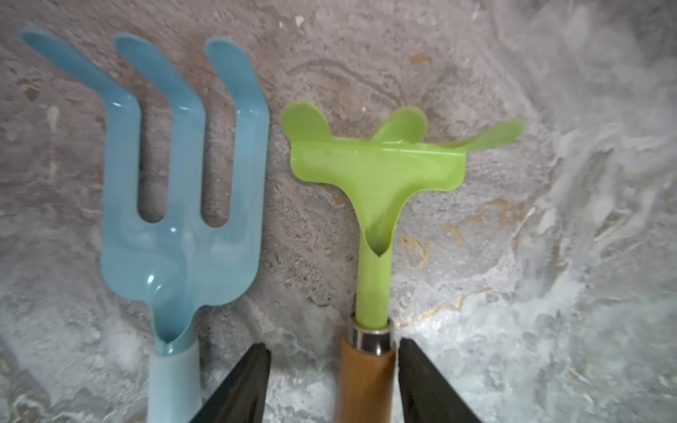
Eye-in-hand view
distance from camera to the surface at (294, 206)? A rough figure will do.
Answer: 10 centimetres
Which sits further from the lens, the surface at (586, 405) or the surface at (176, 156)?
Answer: the surface at (586, 405)
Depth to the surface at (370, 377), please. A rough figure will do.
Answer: 9 centimetres
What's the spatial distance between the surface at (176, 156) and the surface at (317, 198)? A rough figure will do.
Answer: 6 centimetres
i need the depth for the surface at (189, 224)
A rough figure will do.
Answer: 10 centimetres
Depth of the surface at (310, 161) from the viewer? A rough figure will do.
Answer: 9 centimetres
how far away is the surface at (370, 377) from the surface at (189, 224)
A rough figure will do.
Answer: 9 centimetres
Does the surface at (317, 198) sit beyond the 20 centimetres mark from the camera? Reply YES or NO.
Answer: NO
